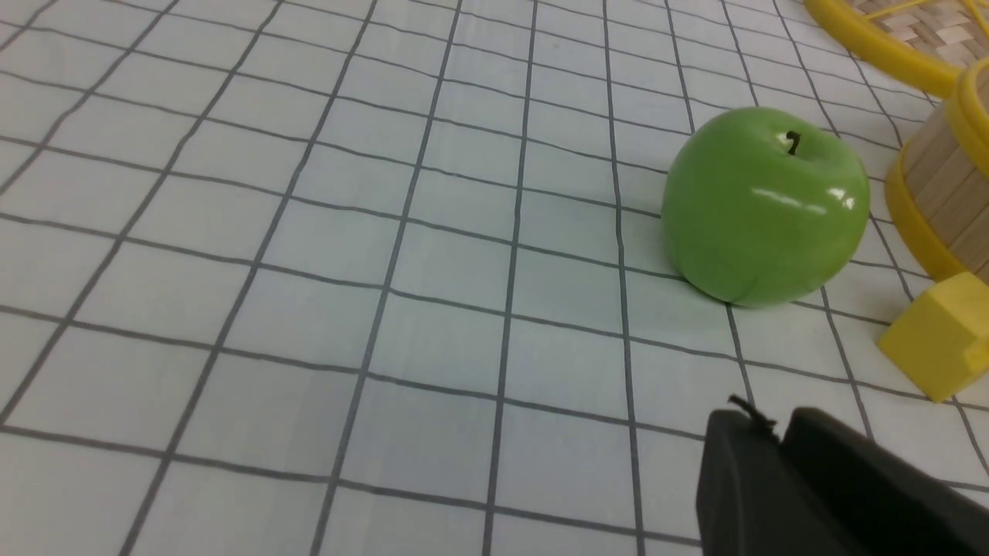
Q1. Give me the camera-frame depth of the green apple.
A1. 25.9 cm

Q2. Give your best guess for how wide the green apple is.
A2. 7.7 cm

